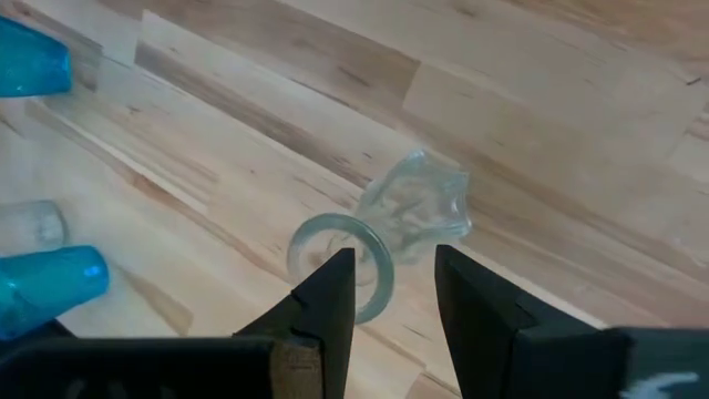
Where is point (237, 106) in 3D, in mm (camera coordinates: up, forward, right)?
(70, 270, -94)

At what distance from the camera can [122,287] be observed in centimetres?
35.8

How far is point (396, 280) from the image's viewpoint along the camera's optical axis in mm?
244

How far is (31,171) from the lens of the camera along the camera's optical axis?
383 millimetres

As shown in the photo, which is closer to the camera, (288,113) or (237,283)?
(288,113)

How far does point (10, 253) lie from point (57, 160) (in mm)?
105

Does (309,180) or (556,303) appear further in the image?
(309,180)

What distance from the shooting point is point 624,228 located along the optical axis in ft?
0.626

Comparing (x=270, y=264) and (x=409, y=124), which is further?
(x=270, y=264)

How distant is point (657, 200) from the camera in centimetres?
18.3

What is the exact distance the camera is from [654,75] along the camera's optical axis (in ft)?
0.575

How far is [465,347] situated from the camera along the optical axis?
0.084m

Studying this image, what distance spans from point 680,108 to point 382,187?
16.0cm

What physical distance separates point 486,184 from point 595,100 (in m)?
0.070

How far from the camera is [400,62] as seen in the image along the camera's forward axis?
220 mm

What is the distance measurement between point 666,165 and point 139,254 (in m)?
0.406

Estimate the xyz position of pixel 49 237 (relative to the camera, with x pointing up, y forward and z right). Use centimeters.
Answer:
(-3.8, 36.7, -32.3)

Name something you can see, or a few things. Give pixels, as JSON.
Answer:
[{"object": "clear vase", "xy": [381, 239]}]
